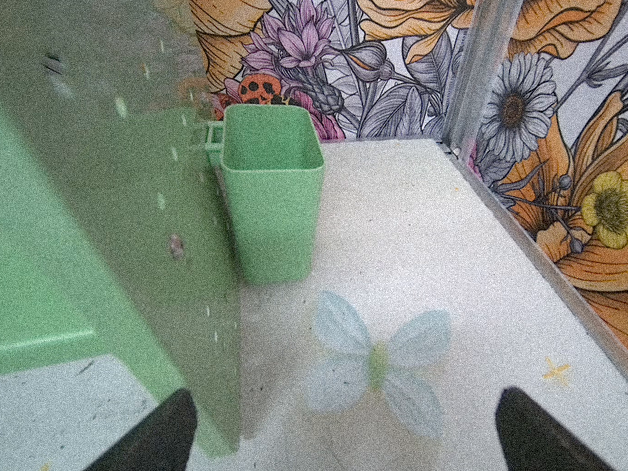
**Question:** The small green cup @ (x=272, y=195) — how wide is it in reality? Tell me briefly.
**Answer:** From the image, the width of the small green cup @ (x=272, y=195) is estimated at 57 millimeters.

